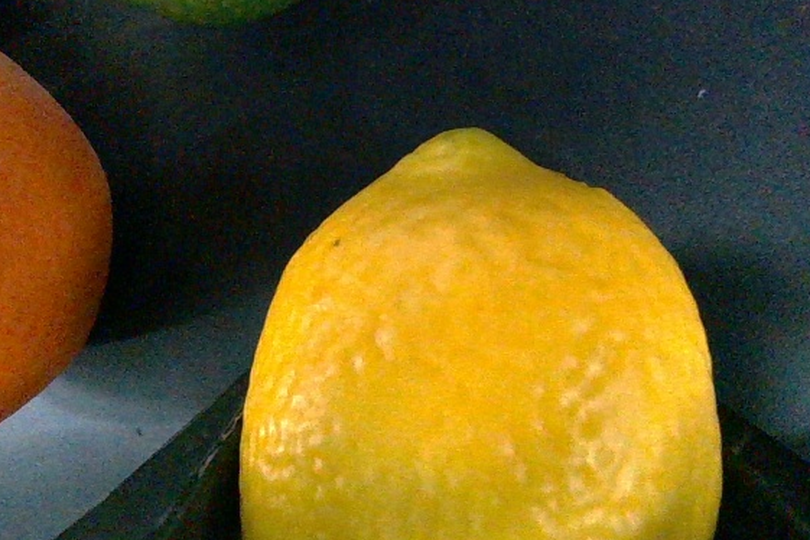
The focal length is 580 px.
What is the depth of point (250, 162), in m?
0.13
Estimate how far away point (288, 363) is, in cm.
6.8
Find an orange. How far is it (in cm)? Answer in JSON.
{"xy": [5, 234], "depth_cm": 9.7}
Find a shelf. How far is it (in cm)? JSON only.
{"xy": [757, 117], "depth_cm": 10.5}
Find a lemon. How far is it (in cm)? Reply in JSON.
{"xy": [482, 392], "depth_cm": 6.1}
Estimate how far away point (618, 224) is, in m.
0.07
